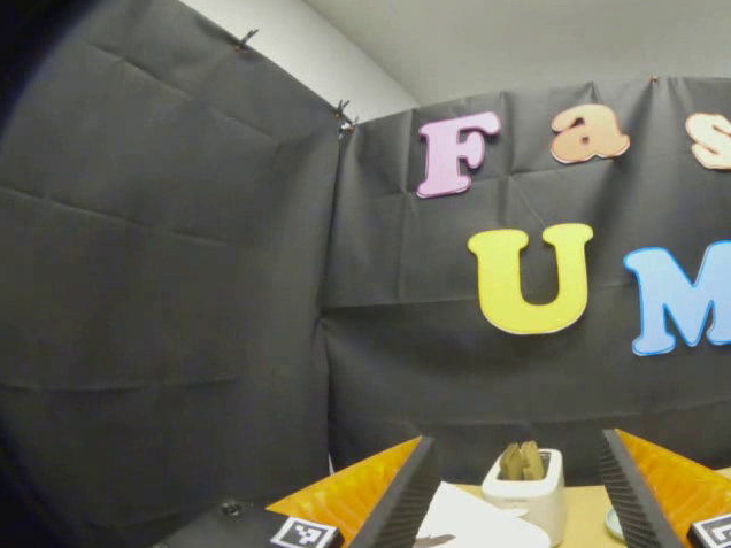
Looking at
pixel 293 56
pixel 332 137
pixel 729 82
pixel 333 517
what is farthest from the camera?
pixel 293 56

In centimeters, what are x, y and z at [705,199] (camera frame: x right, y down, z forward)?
(90.7, -25.7, 66.9)

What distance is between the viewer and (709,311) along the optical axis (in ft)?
2.04

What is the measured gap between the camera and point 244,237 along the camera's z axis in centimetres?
109.1

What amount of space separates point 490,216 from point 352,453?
38.49 inches

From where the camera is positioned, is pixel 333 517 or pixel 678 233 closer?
pixel 333 517

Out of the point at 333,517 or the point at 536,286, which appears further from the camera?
the point at 536,286

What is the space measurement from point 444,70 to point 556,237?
2636 millimetres

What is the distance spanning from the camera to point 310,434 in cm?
110.4

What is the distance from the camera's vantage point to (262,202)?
1.16m

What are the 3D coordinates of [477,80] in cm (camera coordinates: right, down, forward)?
(81.2, -194.3, 272.8)

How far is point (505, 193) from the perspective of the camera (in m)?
1.04

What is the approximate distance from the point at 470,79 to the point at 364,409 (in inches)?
119.26

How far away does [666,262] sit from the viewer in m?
0.71

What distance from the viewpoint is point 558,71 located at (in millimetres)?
2283

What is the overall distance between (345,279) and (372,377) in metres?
0.39

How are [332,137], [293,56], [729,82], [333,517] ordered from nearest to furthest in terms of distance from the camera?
[333,517] → [729,82] → [332,137] → [293,56]

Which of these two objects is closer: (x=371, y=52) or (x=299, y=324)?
(x=299, y=324)

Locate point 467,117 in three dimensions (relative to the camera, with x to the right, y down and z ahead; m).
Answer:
(0.332, -0.666, 1.224)

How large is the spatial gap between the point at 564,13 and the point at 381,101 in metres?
1.65

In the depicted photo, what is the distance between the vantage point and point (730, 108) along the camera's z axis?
630 millimetres

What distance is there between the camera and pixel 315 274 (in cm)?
130.8

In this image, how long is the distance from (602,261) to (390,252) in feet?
2.20
